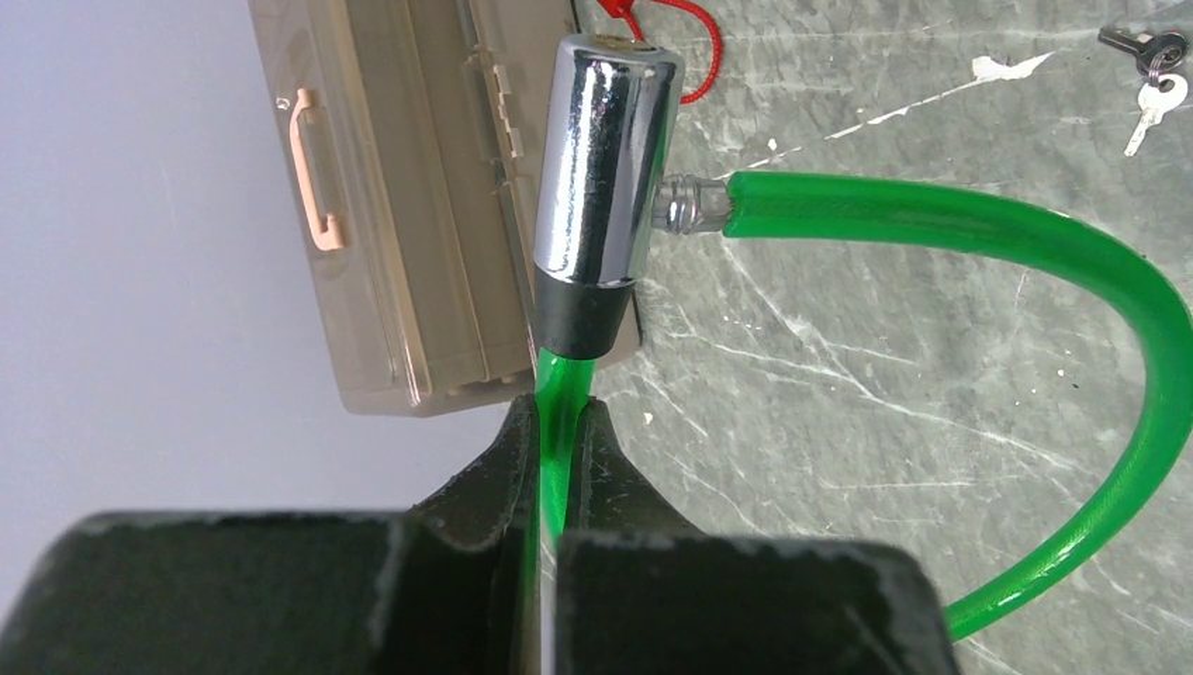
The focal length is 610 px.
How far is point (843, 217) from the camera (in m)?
0.11
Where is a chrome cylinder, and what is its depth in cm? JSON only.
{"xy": [619, 76], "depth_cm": 9.2}
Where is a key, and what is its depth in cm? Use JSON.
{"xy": [1157, 101], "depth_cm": 25.2}
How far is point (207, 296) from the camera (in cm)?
58.6
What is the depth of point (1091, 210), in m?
0.28
